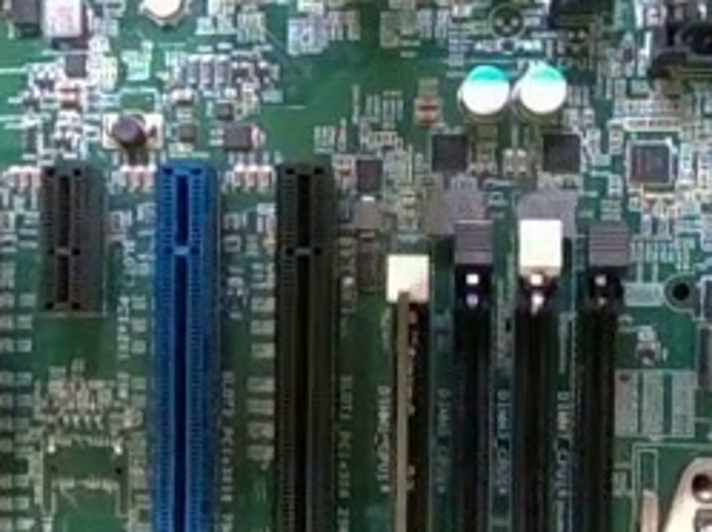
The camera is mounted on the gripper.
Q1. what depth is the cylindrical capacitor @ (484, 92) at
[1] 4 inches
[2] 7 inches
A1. 2

